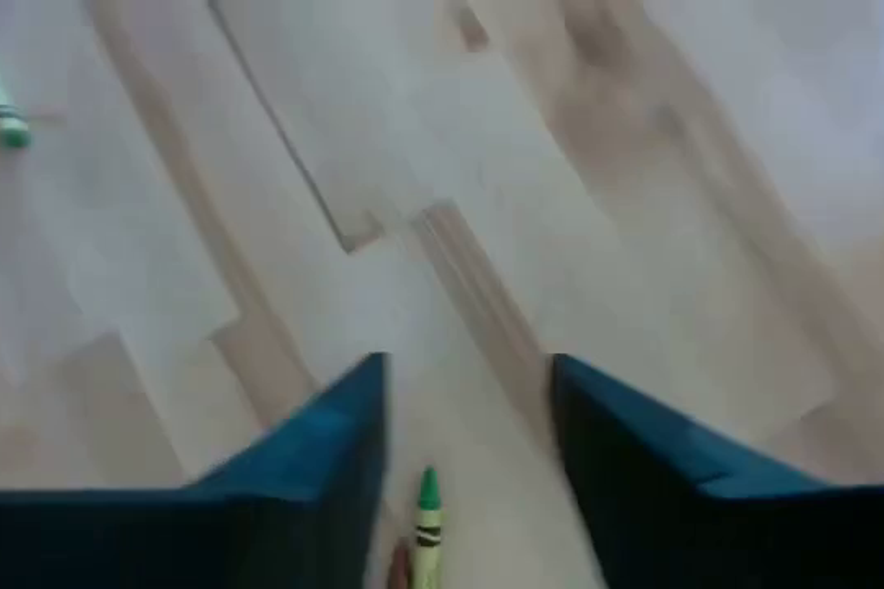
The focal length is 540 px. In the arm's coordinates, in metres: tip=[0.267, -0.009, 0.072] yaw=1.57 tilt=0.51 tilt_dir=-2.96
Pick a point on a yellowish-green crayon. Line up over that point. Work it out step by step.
Yellowish-green crayon: pixel (426, 532)
Going straight down, the gripper lands at: (484, 376)
Offset right in the image ≈ -0.019 m
Offset up in the image ≈ -0.051 m
Image right, in the arm's axes = (cos(yaw), sin(yaw)) = (cos(1.57), sin(1.57)) = (0.001, 1.000)
Image up, in the arm's axes = (-sin(yaw), cos(yaw)) = (-1.000, 0.001)
Move = offset right × image right + offset up × image up = -0.019 × (0.001, 1.000) + (-0.051) × (-1.000, 0.001) = (0.051, -0.019) m
Goal = tip + move = (0.267, -0.009) + (0.051, -0.019) = (0.318, -0.028) m
Length of the move = √(0.051² + (-0.019)²) = 0.054 m
Lined up already (within 0.02 m)? 0.054 ≥ 0.02, so no
